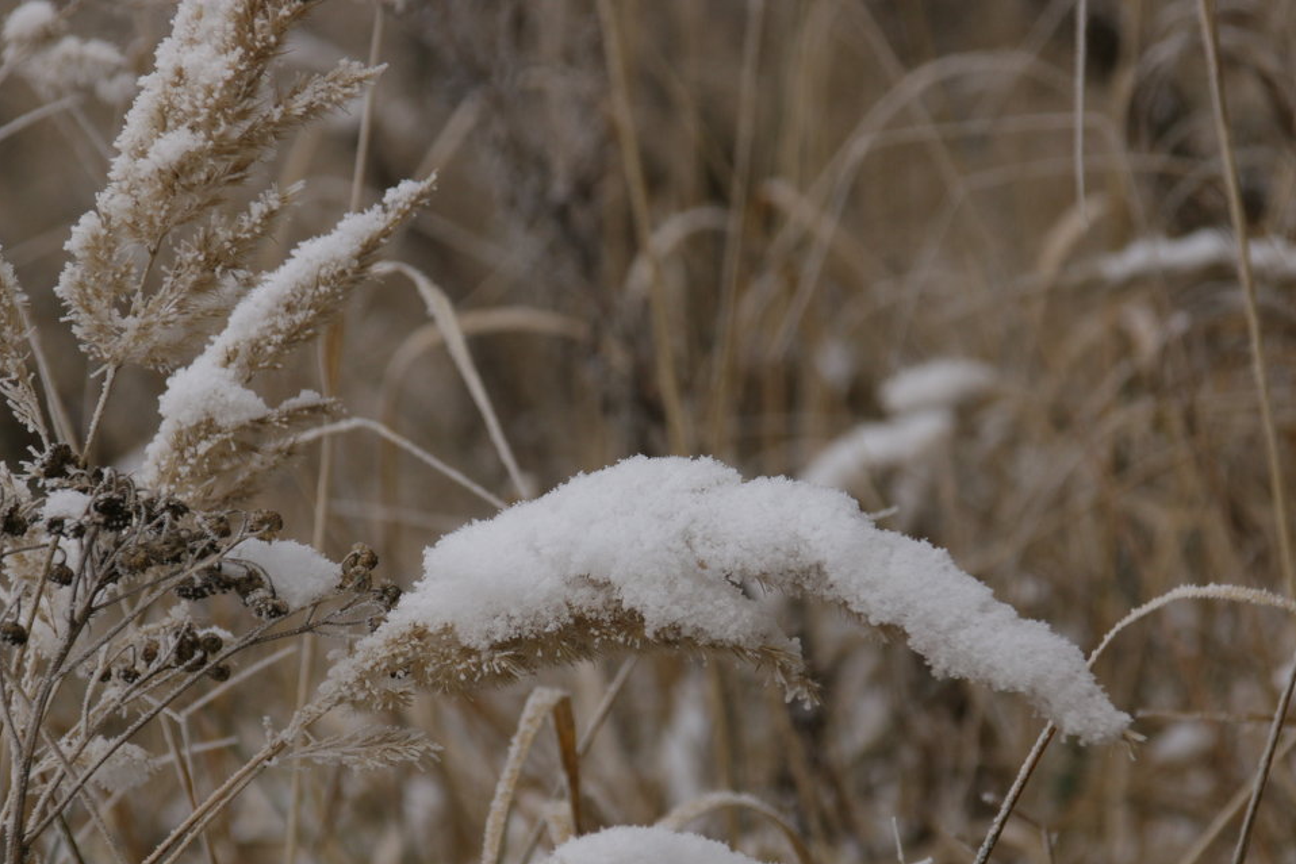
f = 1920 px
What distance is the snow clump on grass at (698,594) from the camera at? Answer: Measured from the camera, the snow clump on grass at (698,594) is 0.417 meters away.
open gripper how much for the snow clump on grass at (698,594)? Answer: The width of the snow clump on grass at (698,594) is 0.040 meters.
